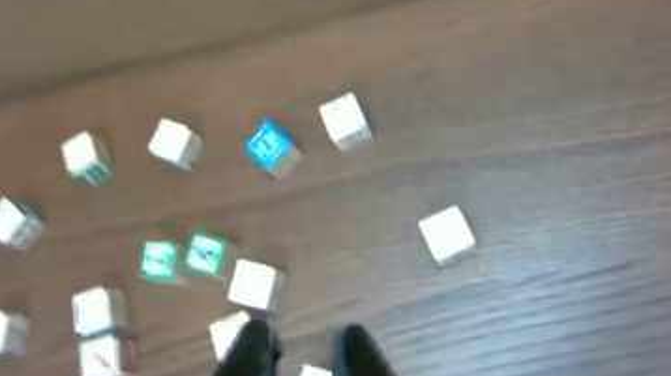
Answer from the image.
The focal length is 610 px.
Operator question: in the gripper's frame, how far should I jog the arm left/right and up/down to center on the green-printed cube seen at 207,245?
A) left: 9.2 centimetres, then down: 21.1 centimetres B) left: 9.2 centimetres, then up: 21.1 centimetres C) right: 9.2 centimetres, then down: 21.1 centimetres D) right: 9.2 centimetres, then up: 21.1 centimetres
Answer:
A) left: 9.2 centimetres, then down: 21.1 centimetres
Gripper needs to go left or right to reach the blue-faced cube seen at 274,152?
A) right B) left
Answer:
B) left
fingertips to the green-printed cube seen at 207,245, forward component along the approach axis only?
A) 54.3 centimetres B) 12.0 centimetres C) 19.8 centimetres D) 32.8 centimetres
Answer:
D) 32.8 centimetres
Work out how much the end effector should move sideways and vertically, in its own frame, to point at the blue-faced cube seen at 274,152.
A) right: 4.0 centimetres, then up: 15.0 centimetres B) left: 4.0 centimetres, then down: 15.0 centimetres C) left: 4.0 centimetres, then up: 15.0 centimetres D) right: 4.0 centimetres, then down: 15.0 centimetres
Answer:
B) left: 4.0 centimetres, then down: 15.0 centimetres
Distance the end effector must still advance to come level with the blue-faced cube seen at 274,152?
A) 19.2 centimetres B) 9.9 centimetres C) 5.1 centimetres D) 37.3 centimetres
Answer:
D) 37.3 centimetres
